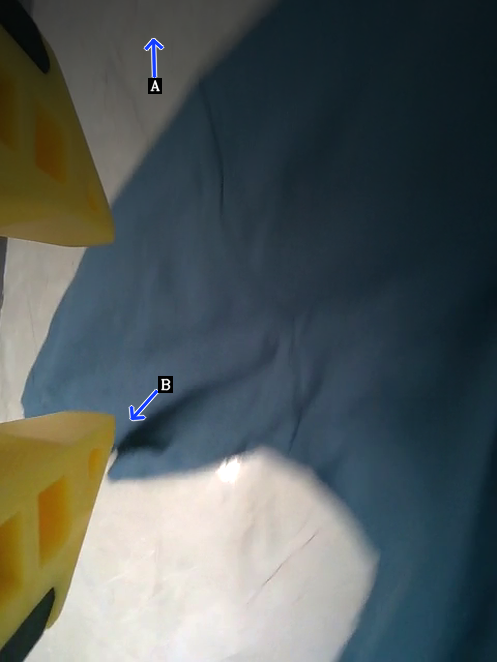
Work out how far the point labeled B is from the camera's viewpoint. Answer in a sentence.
Its depth is about 19.5 cm.
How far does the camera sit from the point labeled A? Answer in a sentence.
That's 18.1 cm.
